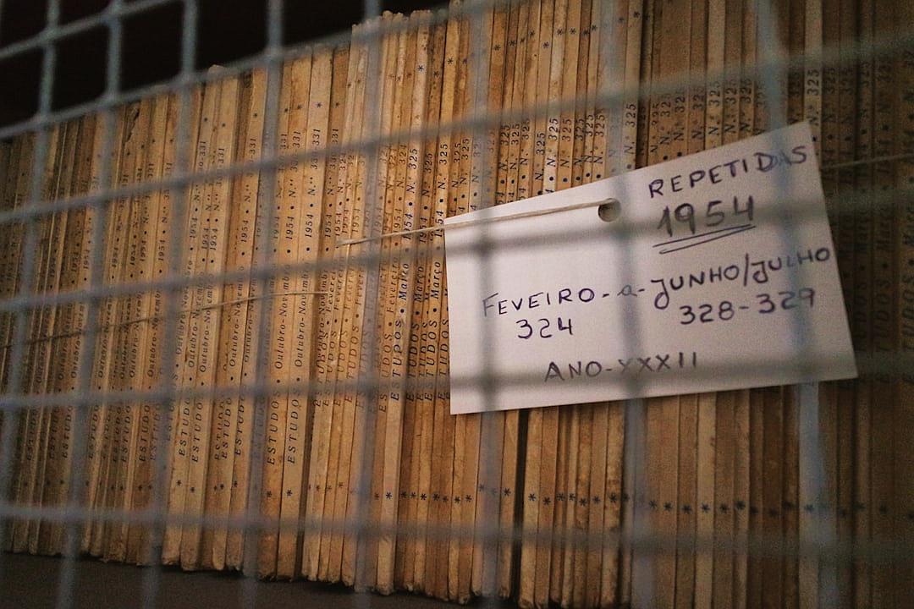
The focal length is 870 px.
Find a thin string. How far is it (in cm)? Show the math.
Position in the image: (473, 222)
Opposite edges: (336, 244), (607, 201)
Size in the image = √((607 - 336)² + (244 - 201)²) = 274 px
Actual size ≈ 8.7 cm
Distance = focal length · actual size / size in the image = 870 · 8.7 / 274 = 27.6 cm
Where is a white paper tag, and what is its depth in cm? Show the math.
Position in the image: (650, 284)
Opposite edges: (448, 328), (833, 248)
Size in the image = √((833 - 448)² + (328 - 248)²) = 393 px
Actual size ≈ 14.4 cm
Distance = focal length · actual size / size in the image = 870 · 14.4 / 393 = 31.9 cm
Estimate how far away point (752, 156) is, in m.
0.31
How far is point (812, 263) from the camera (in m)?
0.30
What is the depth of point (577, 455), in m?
0.39
